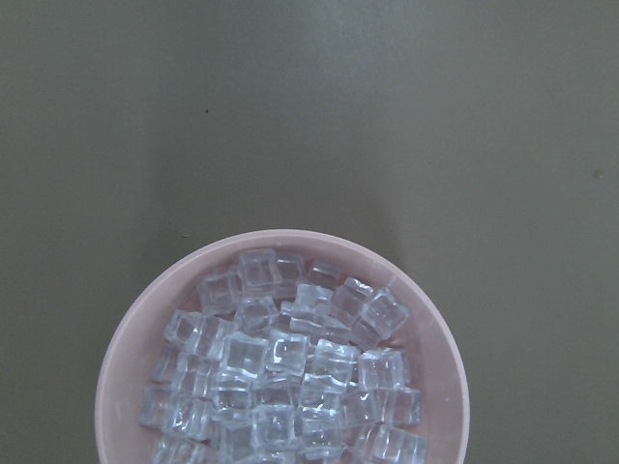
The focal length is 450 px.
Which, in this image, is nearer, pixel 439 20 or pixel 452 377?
pixel 452 377

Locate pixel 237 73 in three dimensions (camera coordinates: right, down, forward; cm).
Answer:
(-5.5, -11.8, 33.8)

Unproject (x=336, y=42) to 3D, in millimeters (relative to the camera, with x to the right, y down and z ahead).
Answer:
(19, -144, 340)

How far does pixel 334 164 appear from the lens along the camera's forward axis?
0.34 m

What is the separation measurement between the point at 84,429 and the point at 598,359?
393 mm

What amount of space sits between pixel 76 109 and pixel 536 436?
427 mm

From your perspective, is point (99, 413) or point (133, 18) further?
point (133, 18)

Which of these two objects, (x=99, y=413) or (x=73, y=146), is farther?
(x=73, y=146)

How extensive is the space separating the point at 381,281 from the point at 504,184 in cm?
14.7

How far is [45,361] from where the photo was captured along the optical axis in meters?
0.33

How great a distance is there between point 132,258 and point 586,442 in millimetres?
374

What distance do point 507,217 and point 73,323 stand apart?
1.103 ft

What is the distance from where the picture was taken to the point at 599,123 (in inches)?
13.59

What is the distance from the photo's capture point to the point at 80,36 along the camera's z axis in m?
0.33

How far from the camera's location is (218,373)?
0.27 m

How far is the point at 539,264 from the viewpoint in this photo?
1.125ft

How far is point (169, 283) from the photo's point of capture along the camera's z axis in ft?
0.82

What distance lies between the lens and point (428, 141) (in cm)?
34.1

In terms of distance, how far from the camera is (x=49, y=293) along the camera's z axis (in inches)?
13.03

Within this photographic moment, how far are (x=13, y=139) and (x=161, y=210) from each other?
0.12m

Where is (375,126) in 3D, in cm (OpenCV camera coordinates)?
(4.9, -8.0, 34.0)
